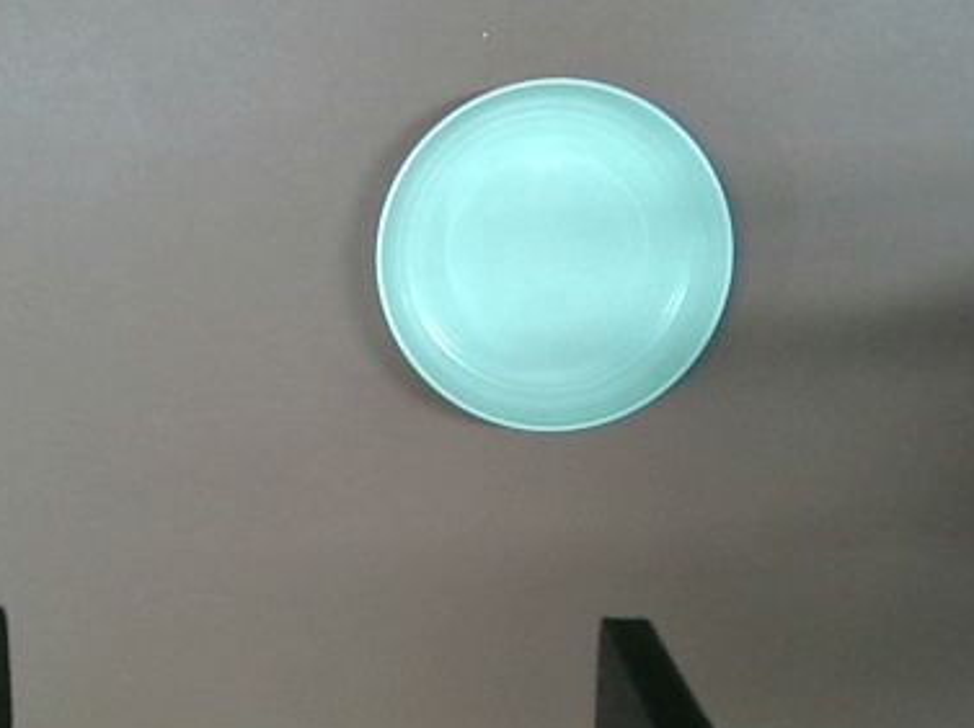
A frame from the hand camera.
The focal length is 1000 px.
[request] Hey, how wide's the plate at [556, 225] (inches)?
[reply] 7.3 inches
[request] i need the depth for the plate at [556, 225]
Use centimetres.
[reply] 53.7 centimetres
